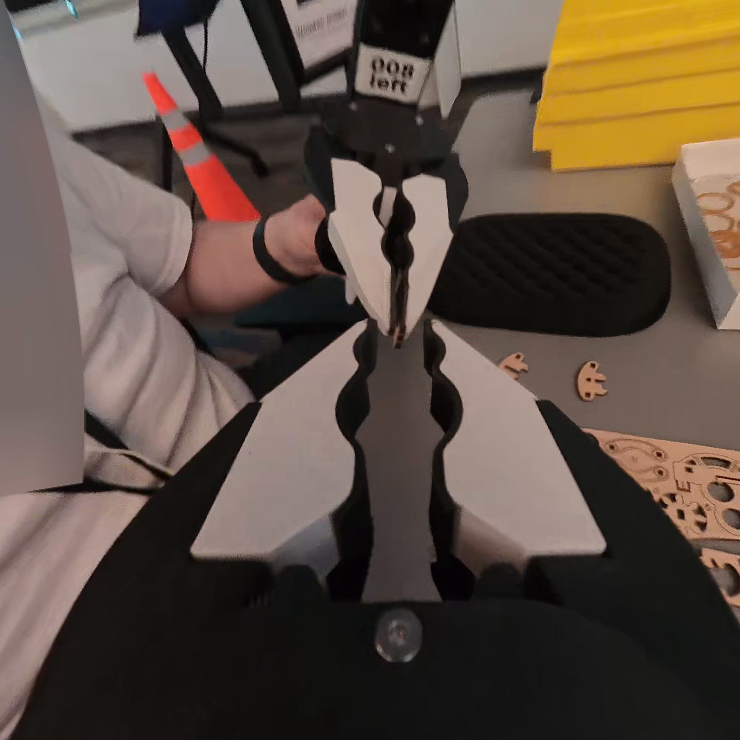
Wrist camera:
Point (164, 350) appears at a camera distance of 34.2 centimeters.
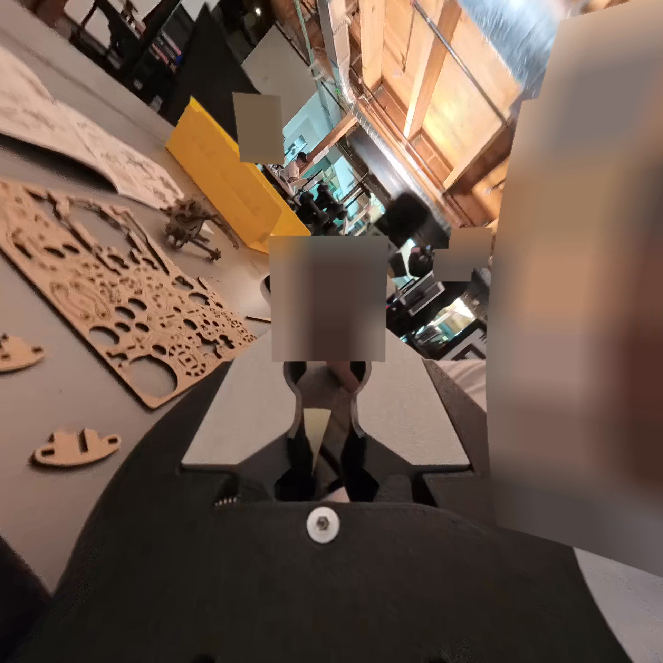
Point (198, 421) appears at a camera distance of 7.4 centimeters.
